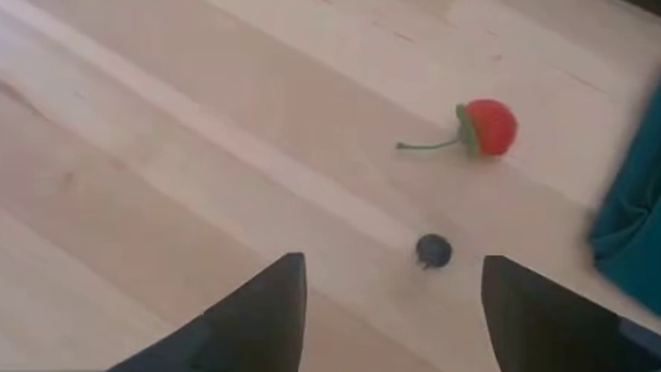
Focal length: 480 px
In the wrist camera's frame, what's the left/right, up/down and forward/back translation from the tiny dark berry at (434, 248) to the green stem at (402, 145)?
13 mm left; 46 mm up; 11 mm forward
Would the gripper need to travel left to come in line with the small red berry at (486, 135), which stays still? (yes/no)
no
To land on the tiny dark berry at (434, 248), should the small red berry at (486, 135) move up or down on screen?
down
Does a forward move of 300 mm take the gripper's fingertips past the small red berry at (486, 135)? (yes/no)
yes
